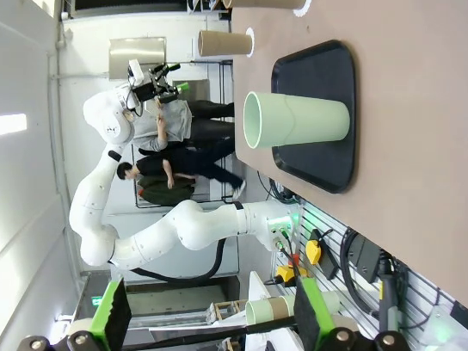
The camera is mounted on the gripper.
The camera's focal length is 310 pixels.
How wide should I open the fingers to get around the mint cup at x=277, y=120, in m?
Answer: About 0.071 m.
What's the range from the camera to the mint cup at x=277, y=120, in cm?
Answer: I'd say 42.6 cm.
